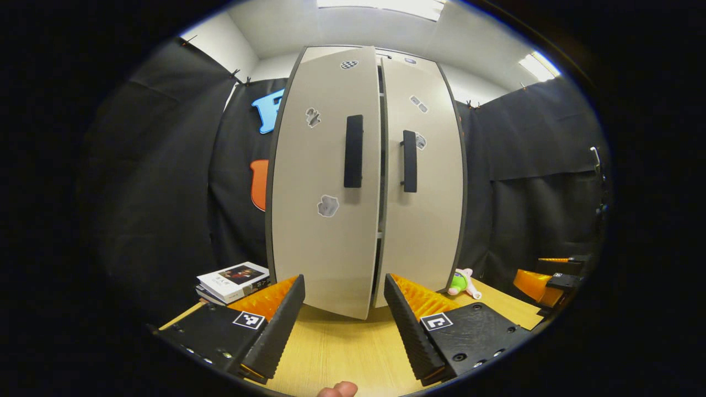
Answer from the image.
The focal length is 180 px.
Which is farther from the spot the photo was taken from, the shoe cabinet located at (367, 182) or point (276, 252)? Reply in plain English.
Point (276, 252), by depth.

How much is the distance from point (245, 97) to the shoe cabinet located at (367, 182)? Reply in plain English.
I'd say 1152 millimeters.

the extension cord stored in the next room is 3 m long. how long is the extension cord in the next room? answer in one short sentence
the extension cord is 3 m long.

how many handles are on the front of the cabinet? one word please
two

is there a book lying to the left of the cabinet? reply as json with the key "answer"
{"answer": "yes"}

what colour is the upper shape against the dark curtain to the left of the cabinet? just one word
blue

